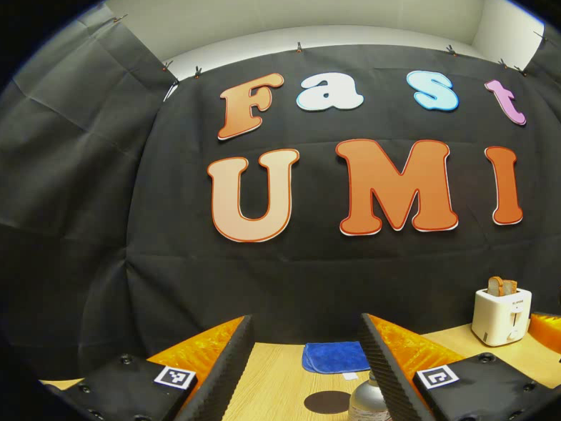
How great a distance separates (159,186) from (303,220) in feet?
1.836

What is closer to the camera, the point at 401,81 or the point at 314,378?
the point at 314,378

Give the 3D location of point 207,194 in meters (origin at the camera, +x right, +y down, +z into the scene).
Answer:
(-0.238, -0.059, 0.717)

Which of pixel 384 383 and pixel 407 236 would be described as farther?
pixel 407 236

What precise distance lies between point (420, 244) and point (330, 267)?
27.2cm

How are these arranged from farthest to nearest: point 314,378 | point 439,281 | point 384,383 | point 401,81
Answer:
point 401,81 → point 439,281 → point 314,378 → point 384,383

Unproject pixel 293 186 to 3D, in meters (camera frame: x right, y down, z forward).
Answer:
(0.036, -0.077, 0.649)

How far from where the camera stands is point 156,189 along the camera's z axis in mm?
778

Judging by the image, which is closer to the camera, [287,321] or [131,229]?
[287,321]

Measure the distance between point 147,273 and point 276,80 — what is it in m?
0.950

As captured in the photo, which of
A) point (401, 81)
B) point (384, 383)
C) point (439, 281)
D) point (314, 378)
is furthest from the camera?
point (401, 81)

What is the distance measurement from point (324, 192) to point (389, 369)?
57.8cm

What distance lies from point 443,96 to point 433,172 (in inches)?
15.44

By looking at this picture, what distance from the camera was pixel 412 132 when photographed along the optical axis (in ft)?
1.965

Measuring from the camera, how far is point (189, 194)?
2.412ft

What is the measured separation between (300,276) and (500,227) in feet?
2.119

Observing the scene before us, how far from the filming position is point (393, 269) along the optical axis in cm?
55.8

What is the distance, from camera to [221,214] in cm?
68.8

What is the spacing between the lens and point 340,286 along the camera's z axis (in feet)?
1.891

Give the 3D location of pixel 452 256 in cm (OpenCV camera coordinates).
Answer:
(50.0, 14.9, 51.7)

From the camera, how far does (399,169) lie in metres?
0.588

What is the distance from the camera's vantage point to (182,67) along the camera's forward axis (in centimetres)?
102.0

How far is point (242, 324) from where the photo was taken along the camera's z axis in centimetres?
12.7
